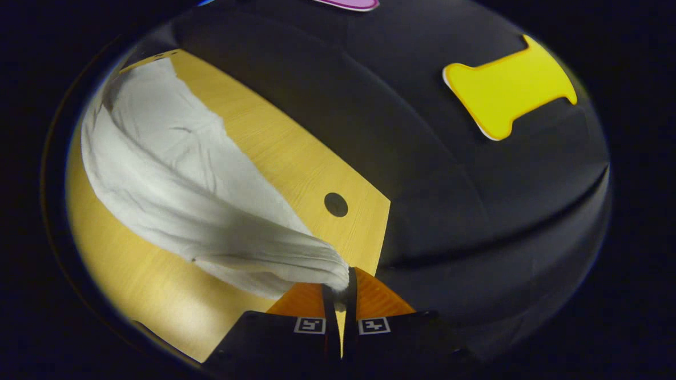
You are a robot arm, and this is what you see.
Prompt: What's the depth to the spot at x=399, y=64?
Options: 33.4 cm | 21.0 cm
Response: 21.0 cm

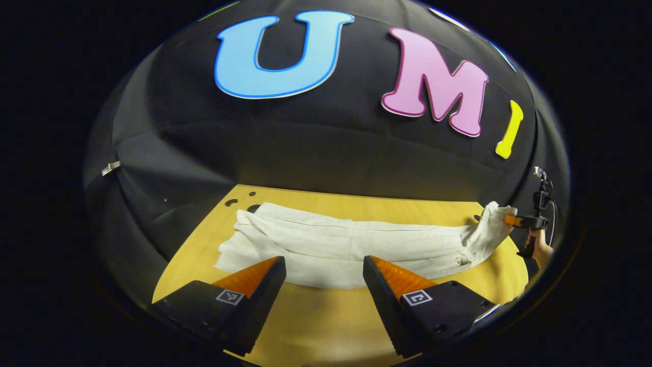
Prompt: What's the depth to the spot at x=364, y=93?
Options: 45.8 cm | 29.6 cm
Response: 29.6 cm

